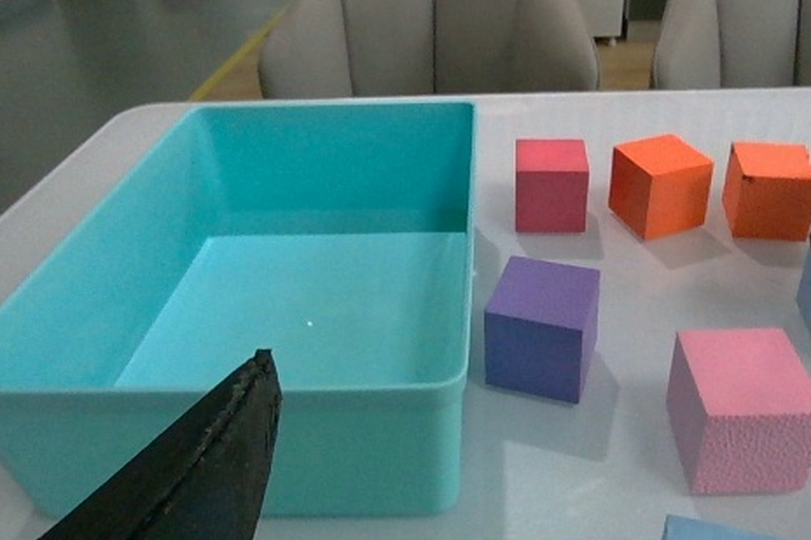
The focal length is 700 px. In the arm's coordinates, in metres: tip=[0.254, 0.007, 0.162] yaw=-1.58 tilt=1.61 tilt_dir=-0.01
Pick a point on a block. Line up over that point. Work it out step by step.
Block: pixel (747, 411)
Spot straight below the gripper: below the image
Offset right in the image ≈ 0.123 m
Offset up in the image ≈ 0.168 m
Image right, in the arm's axes = (cos(yaw), sin(yaw)) = (cos(-1.58), sin(-1.58)) = (-0.009, -1.000)
Image up, in the arm's axes = (-sin(yaw), cos(yaw)) = (1.000, -0.009)
Move = offset right × image right + offset up × image up = 0.123 × (-0.009, -1.000) + 0.168 × (1.000, -0.009) = (0.167, -0.125) m
Target = tip + move = (0.254, 0.007) + (0.167, -0.125) = (0.421, -0.118) m
Distance to move = √(0.167² + (-0.125)²) = 0.209 m
Already lined up (within 0.02 m)? 0.209 ≥ 0.02, so no
